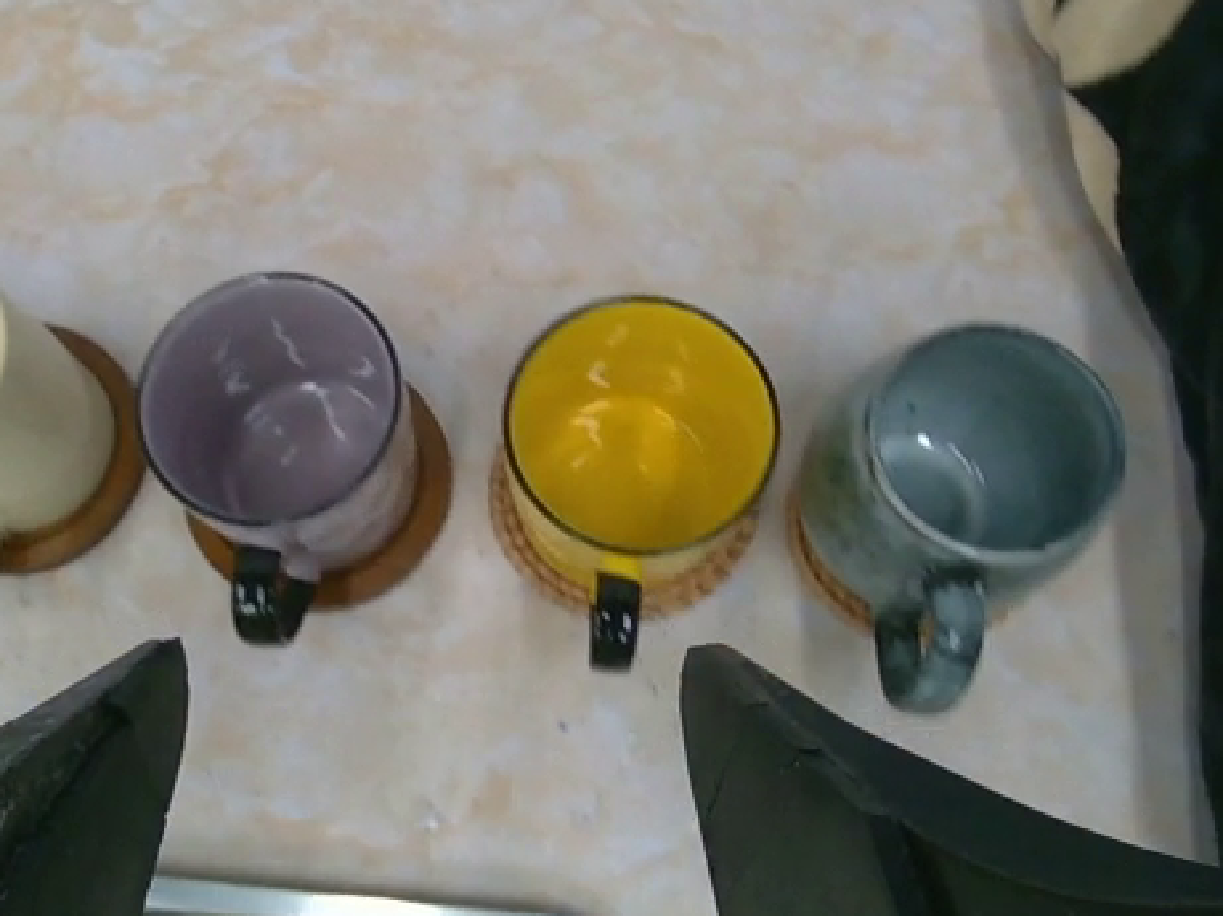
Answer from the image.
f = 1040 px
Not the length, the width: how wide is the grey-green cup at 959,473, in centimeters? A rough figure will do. Something like 8 centimeters.
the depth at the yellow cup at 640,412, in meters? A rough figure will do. 0.41 meters from the camera.
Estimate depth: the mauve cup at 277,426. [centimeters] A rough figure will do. Roughly 42 centimeters.
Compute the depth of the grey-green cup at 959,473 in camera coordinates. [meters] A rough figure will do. The camera is 0.39 meters from the grey-green cup at 959,473.
